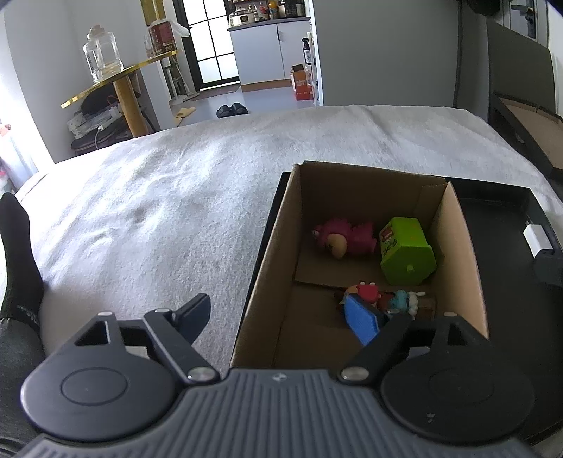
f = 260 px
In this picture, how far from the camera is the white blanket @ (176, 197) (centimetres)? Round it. roughly 41 cm
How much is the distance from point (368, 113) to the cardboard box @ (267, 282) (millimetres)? roughly 550 mm
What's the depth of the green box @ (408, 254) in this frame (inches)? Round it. roughly 8 in
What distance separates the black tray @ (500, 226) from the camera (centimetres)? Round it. roughly 26 cm
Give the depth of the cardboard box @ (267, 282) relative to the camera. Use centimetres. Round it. roughly 16 cm
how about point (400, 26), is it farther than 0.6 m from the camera yes
